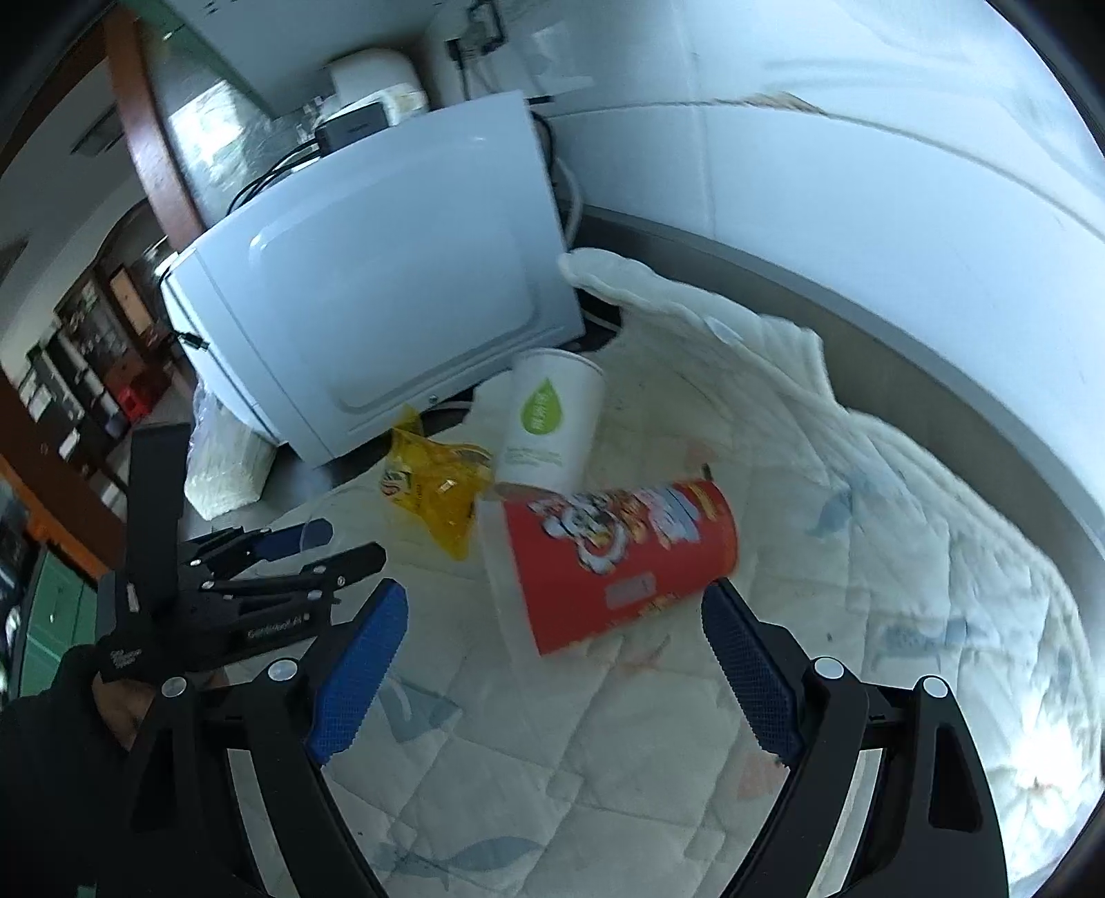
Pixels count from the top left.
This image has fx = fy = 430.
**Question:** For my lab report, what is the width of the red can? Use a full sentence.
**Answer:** The red can is approximately 5.8 cm in width.

